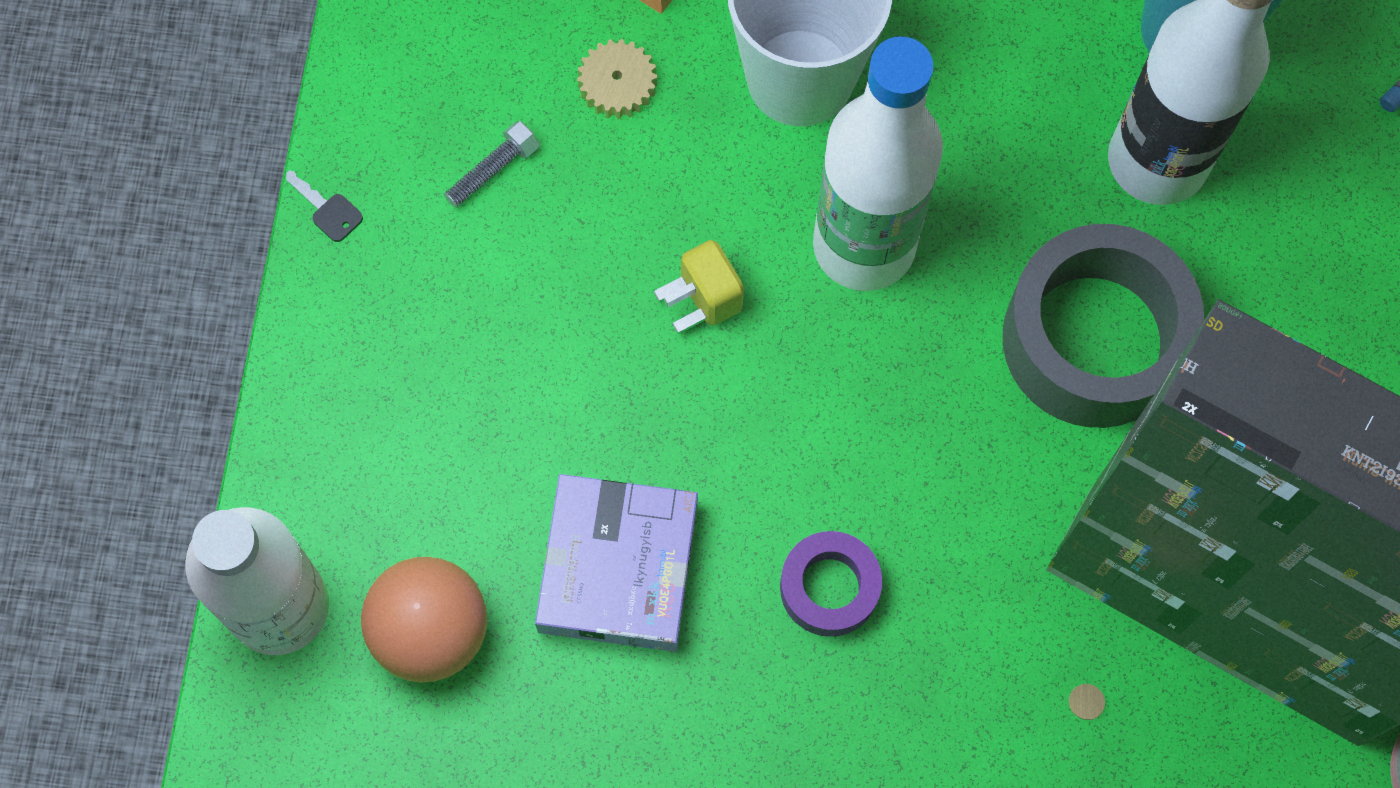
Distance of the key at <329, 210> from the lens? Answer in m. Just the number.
1.27
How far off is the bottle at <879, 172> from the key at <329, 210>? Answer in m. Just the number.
0.34
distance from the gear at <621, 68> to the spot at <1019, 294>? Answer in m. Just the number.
0.27
